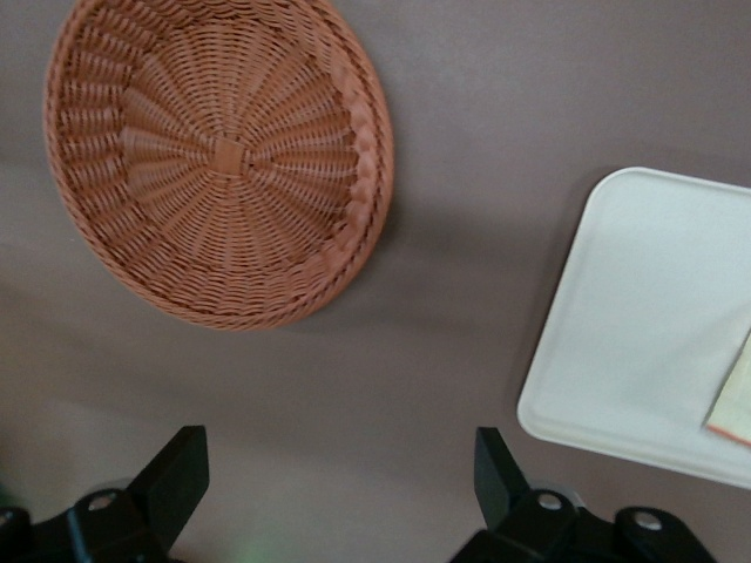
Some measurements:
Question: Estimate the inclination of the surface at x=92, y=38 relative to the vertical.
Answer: 32 deg.

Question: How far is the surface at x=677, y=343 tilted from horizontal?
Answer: 0 deg.

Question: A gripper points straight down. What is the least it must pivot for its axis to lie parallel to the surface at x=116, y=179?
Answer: 36 deg.

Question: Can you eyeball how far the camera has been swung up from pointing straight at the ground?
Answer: 20 deg.

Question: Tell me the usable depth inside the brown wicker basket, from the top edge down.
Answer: 4.3 centimeters.

